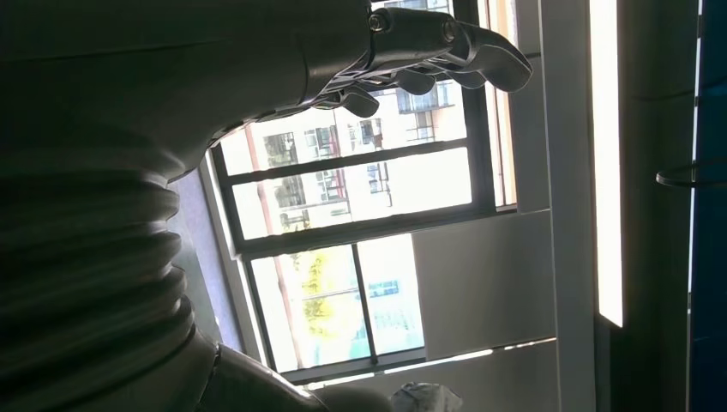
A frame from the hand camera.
The point at x=477, y=264 sits 3.0 m from the camera.
The direct distance between the point at x=531, y=323 and the point at x=301, y=232 works out to 2.1 m.
The estimated depth of the point at x=523, y=385 from the camera is 3.1 m.
Looking through the camera, the point at x=301, y=232 is about 3.0 m away.
The 3D distance between the point at x=477, y=264 and the point at x=436, y=345 comes to 0.8 m.
Seen from the camera, the point at x=531, y=323 lies at a depth of 3.1 m.
The estimated depth of the point at x=321, y=270 from the camera is 3.1 m.
